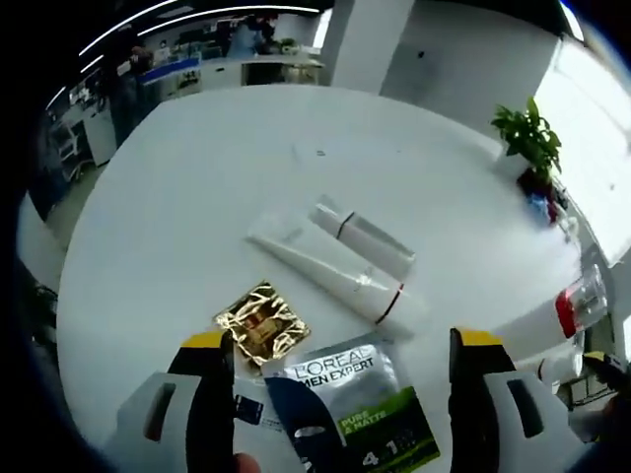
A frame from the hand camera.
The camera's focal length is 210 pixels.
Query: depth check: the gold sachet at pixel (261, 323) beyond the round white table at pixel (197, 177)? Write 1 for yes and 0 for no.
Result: 0
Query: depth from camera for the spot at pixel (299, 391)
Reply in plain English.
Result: I'd say 13cm.
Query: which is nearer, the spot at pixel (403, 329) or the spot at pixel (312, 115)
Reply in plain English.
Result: The closer one is the spot at pixel (403, 329).
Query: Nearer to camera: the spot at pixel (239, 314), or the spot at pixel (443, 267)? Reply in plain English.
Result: The spot at pixel (239, 314) sits closer.
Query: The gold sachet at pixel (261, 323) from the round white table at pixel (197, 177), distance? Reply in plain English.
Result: Roughly 23cm in a straight line.
